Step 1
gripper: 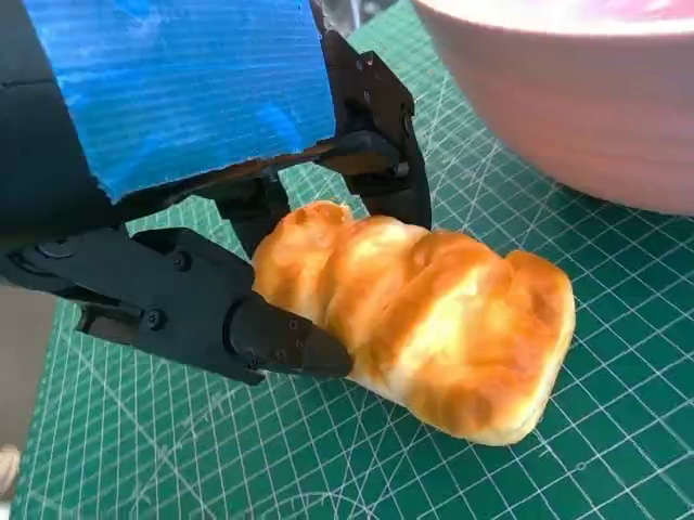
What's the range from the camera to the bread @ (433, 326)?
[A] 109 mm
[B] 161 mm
[A]
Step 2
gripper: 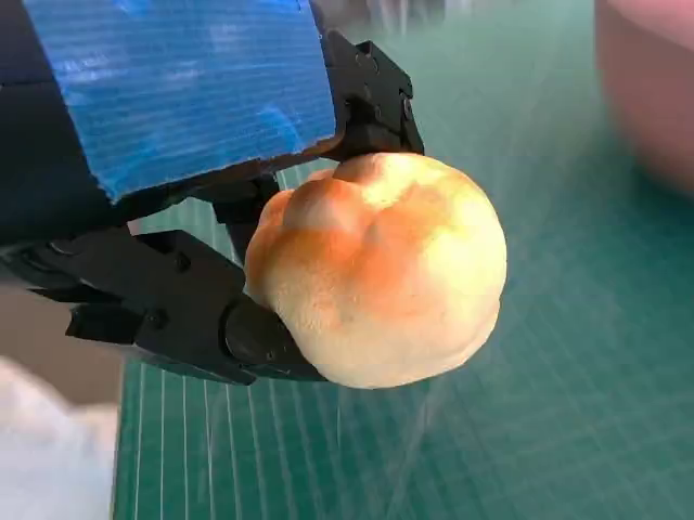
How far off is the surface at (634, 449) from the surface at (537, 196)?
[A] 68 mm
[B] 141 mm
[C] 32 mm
[B]
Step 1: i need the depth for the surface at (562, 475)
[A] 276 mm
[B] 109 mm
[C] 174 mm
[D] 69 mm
[B]
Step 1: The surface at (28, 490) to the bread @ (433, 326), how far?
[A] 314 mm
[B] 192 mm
[B]
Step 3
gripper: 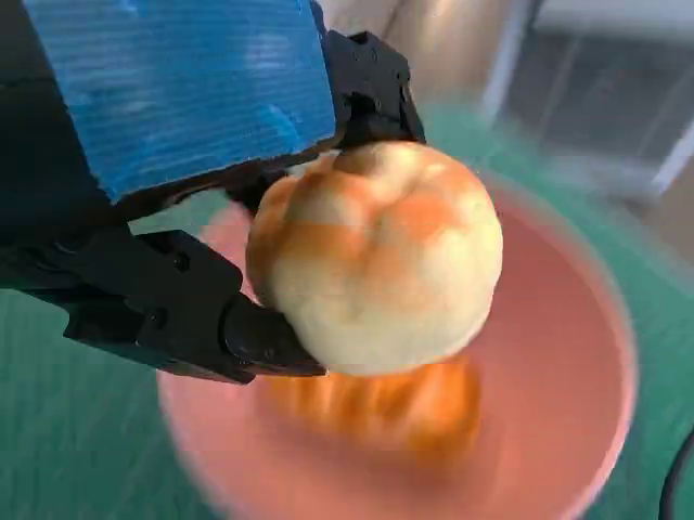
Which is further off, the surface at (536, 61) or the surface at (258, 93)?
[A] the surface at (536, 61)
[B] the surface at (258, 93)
[A]
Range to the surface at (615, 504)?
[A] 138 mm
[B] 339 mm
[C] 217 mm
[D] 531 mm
[C]
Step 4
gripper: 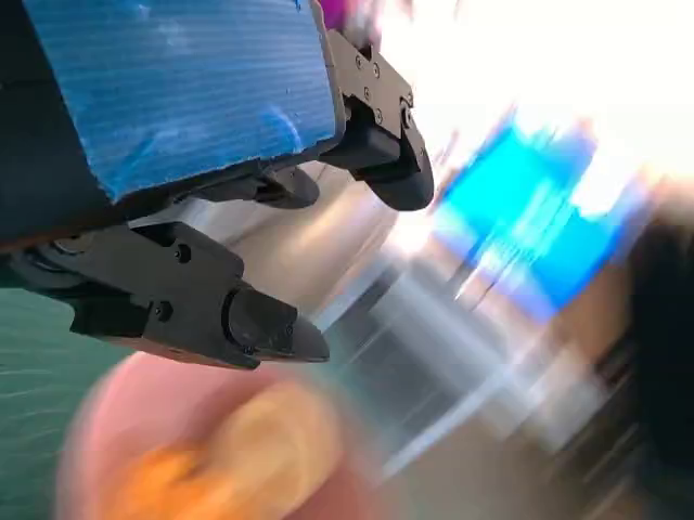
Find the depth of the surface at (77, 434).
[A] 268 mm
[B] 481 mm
[A]
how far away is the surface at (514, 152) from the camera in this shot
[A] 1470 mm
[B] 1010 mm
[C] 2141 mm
[B]
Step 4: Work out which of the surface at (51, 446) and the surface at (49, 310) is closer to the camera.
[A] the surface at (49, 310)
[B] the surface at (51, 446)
[B]
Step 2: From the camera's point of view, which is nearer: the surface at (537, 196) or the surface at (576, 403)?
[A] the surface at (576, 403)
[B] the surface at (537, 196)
[A]
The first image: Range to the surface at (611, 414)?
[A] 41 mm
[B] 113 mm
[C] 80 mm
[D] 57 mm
[B]
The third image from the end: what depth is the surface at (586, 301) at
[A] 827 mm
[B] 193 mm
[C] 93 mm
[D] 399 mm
[B]
